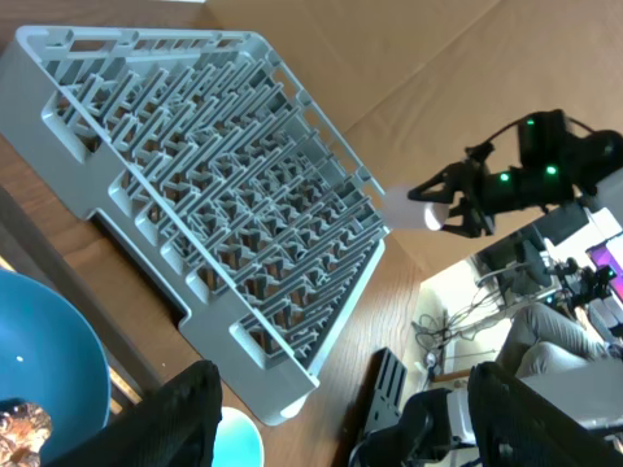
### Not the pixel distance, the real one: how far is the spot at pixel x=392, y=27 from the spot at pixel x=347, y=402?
It comes to 0.694 meters.

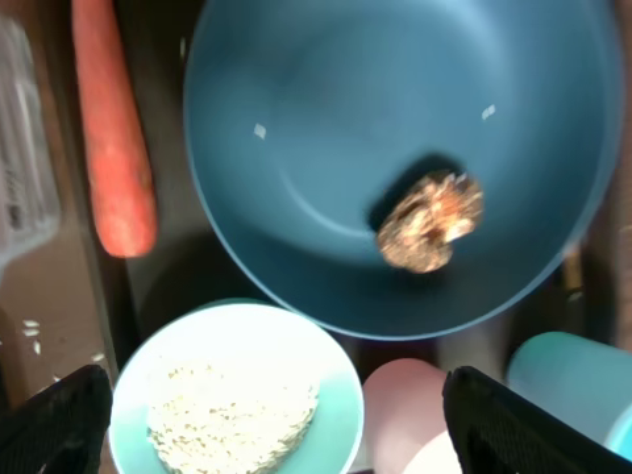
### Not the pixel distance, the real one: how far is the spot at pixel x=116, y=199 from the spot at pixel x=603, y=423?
It comes to 0.245 meters.

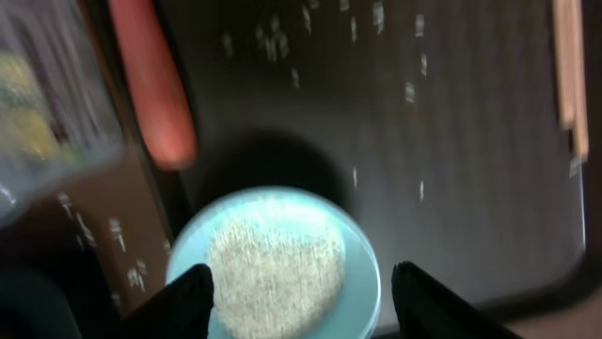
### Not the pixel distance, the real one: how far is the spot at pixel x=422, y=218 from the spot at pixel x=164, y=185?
It comes to 0.179 meters.

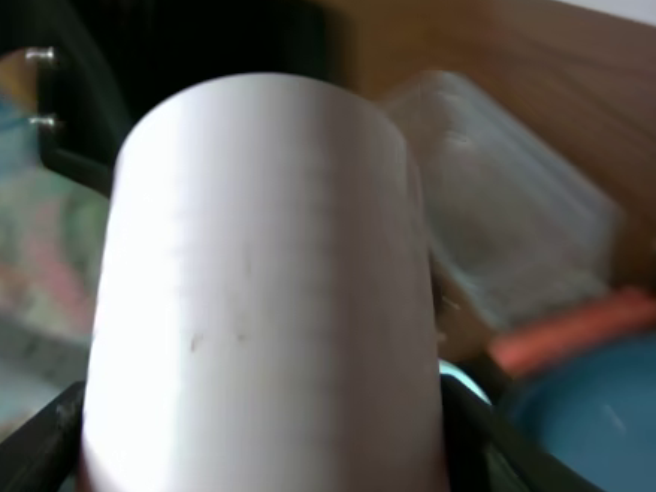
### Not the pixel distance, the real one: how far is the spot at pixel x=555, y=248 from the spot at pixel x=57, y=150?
It comes to 0.461 meters.

